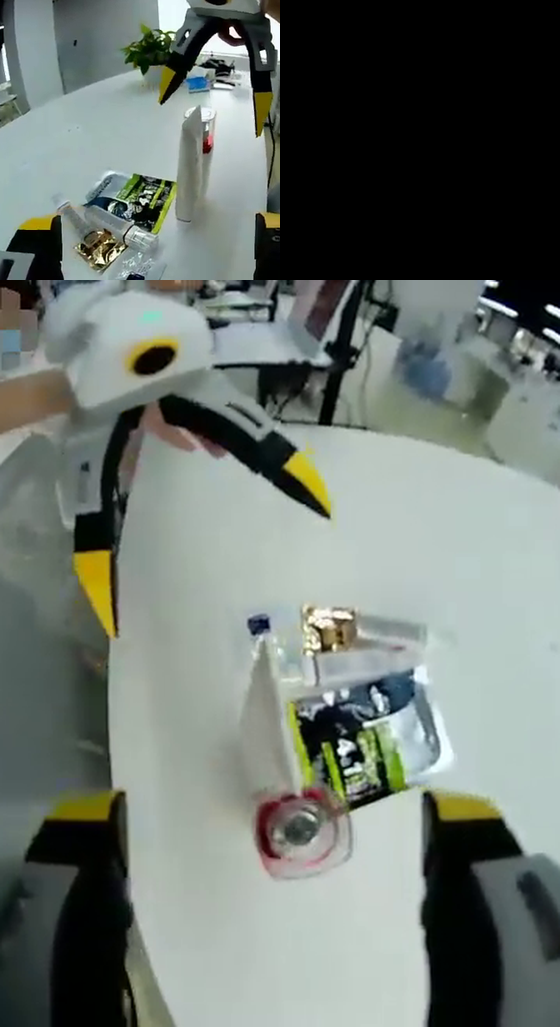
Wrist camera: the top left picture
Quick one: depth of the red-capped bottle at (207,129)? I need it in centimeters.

20.4 cm

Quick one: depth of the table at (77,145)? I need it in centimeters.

49.8 cm

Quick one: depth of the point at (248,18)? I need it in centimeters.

12.3 cm

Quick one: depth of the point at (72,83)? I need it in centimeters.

315.9 cm

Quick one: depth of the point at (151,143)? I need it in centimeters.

46.6 cm

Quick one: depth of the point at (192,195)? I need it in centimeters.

19.2 cm

